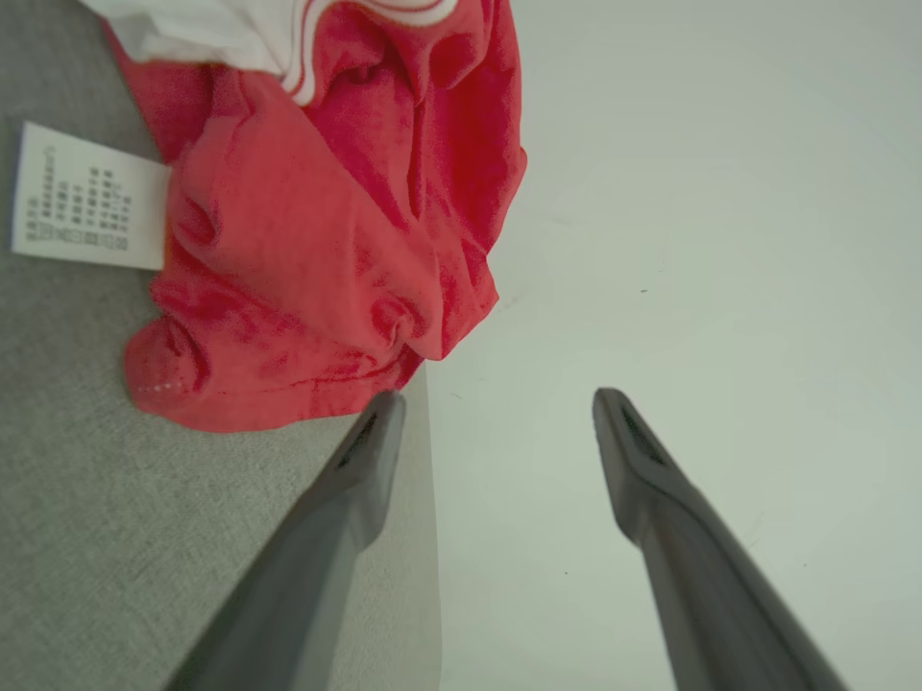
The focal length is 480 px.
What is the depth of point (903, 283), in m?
0.533
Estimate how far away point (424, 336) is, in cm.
20.4
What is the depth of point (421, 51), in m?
0.162
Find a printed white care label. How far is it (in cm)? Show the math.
Pixel: (88, 198)
Endpoints: (16, 187), (164, 205)
Apparent size = sqrt((164 - 16)**2 + (205 - 187)**2) = 149 px
Actual size ~ 3.2 cm
Depth = focal length * actual size / apparent size = 480 * 3.2 / 149 = 10.3 cm
